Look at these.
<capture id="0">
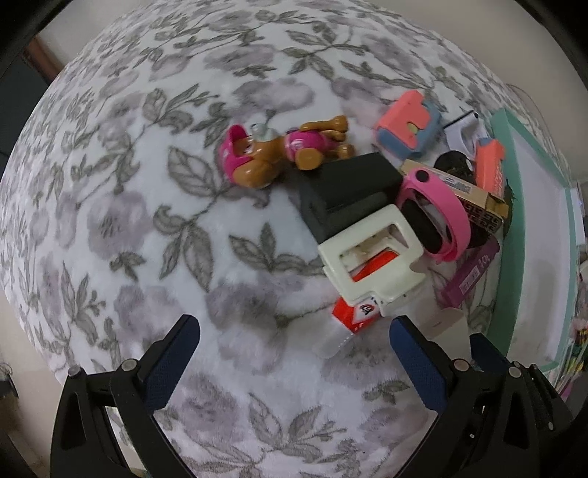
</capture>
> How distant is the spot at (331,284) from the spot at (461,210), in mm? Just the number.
95
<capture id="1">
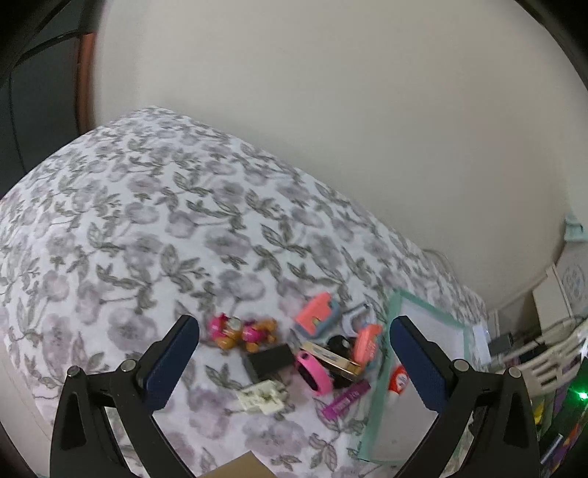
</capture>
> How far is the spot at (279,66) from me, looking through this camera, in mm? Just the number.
398
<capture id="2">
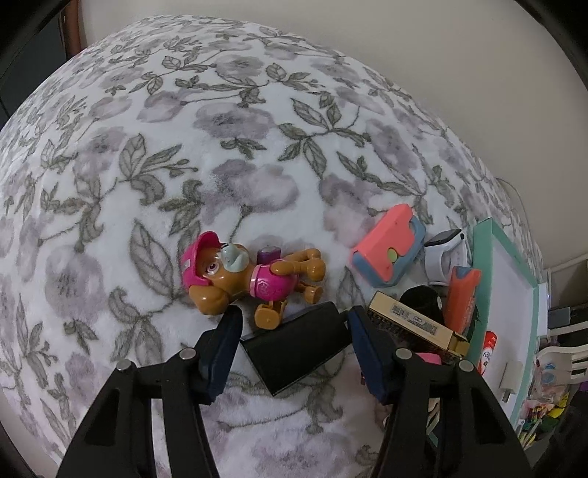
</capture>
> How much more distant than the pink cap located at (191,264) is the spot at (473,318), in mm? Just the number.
63
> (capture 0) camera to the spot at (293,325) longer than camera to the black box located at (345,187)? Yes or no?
Yes.
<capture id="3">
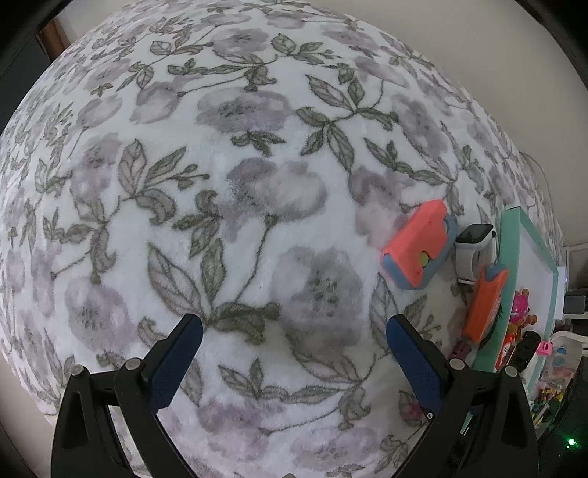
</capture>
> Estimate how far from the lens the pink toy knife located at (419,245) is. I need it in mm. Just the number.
136
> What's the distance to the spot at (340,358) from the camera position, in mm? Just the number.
140
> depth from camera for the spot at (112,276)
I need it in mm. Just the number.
120
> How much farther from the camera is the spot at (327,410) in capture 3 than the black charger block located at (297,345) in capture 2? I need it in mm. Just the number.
35
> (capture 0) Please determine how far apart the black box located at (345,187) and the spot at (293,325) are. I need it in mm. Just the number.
91
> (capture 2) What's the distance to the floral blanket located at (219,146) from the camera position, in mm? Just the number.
165
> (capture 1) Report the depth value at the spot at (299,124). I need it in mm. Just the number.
482
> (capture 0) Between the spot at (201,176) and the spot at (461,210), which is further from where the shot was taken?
spot at (201,176)
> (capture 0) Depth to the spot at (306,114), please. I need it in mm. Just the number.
157
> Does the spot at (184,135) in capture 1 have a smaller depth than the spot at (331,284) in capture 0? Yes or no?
No.
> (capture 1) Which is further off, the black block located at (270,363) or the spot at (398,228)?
spot at (398,228)
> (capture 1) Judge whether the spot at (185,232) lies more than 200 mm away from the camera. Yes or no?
Yes.
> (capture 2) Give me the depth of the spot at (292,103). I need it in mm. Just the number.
199
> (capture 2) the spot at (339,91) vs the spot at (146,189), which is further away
spot at (339,91)
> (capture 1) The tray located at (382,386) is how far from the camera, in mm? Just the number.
265
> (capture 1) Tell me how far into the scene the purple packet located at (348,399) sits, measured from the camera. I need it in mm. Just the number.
249
